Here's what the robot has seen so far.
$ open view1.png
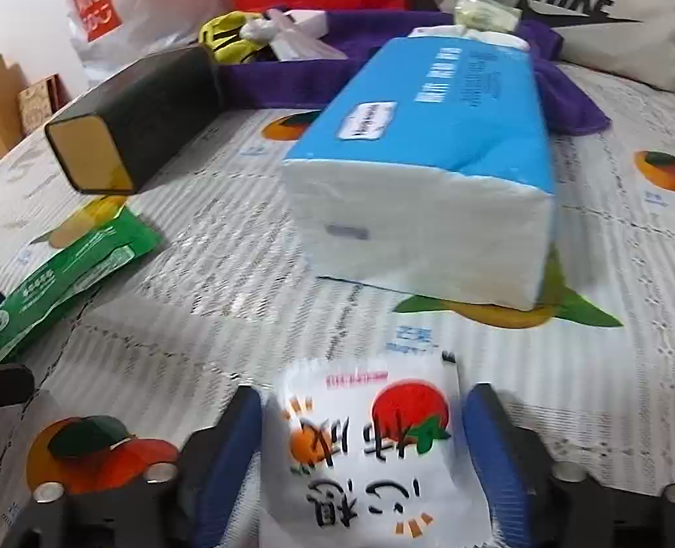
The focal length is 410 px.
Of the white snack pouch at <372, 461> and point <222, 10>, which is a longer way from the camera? It would be point <222, 10>.
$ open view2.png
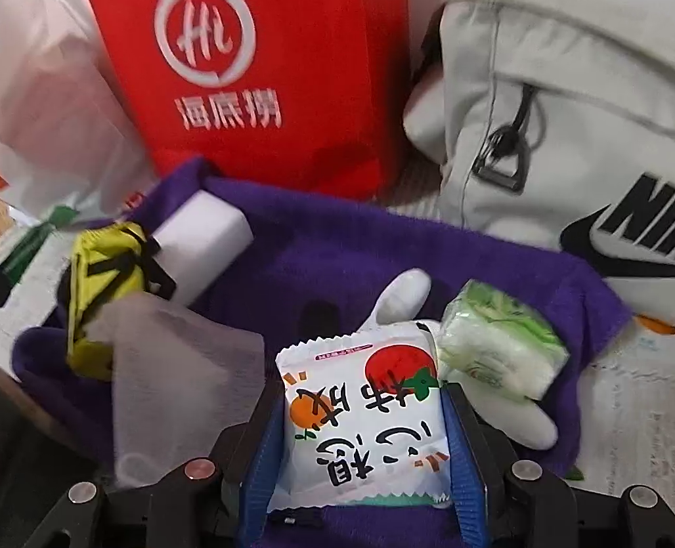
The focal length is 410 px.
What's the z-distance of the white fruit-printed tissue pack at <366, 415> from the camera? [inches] Depth: 4.2 inches.
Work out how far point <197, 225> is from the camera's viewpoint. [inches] It's about 10.3 inches away.
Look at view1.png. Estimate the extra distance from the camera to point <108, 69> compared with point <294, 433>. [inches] Something like 14.3 inches.
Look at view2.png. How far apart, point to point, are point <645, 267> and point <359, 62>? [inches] I get 8.4 inches.
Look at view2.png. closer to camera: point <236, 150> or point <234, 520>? point <234, 520>
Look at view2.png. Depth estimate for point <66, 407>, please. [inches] The depth is 7.5 inches.
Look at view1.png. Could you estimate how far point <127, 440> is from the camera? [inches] 4.8 inches.
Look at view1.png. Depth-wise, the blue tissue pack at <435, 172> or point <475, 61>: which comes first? It's the blue tissue pack at <435, 172>.
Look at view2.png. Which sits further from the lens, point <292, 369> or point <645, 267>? Farther: point <645, 267>
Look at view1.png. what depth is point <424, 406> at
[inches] That's 4.4 inches.
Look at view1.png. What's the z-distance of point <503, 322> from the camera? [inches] I'd say 5.3 inches.
